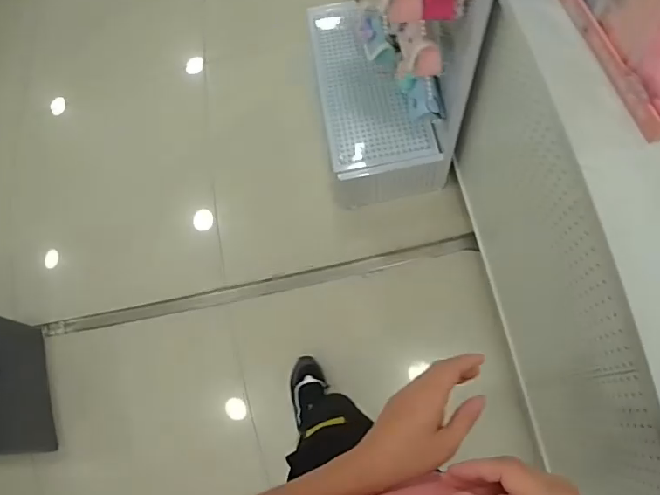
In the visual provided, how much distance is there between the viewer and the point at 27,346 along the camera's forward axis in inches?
58.15

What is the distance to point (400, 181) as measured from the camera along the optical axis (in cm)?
158.7

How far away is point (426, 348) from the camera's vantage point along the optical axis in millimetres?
1526

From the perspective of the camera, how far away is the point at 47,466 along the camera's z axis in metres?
1.621

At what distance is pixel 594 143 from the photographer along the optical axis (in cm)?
64.0

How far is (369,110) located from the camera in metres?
1.384

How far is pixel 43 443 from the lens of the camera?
1.564 m

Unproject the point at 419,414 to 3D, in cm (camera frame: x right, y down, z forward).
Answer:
(7.2, 14.4, 44.0)

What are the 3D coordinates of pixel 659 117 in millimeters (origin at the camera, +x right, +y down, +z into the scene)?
(422, -165, 584)

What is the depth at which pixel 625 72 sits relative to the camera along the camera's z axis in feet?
2.032

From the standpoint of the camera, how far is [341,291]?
1606 millimetres
